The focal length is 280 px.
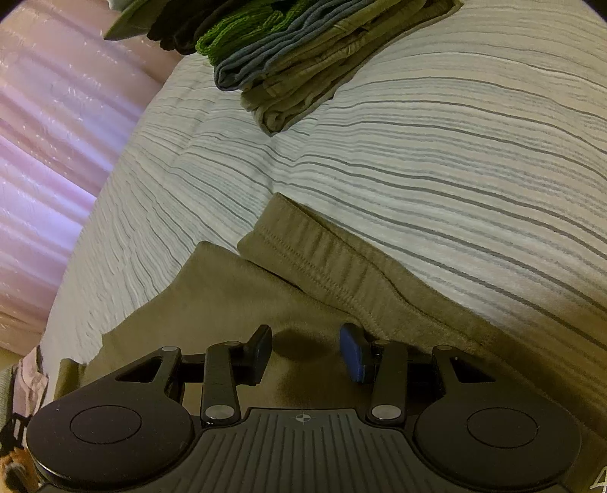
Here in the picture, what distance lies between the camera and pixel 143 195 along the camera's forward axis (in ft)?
1.481

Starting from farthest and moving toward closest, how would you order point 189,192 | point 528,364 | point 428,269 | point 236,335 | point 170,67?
point 170,67
point 189,192
point 236,335
point 428,269
point 528,364

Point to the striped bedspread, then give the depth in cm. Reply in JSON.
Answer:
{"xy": [436, 152], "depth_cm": 14.6}

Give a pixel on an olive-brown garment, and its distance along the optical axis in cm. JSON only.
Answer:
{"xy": [266, 300], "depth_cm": 16.9}

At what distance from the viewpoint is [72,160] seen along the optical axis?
102.0 cm

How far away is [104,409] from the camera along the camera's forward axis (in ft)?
0.171

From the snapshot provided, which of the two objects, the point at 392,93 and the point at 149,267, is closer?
the point at 392,93

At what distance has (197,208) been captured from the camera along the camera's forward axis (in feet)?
1.006

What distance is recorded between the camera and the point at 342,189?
0.616 ft

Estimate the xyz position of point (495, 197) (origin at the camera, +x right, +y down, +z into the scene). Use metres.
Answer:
(0.101, -0.037, 0.116)

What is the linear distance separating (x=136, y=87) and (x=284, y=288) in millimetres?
1474

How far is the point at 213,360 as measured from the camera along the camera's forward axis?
8.7 centimetres

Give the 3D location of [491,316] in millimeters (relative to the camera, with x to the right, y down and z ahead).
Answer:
(87, 21, 104)

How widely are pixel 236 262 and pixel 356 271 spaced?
0.274 feet

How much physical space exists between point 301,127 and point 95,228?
690mm

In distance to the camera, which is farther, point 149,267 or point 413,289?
point 149,267

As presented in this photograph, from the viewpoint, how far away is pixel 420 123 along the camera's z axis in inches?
6.30

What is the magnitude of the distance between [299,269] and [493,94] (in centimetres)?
17.6

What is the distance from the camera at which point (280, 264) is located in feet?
0.575
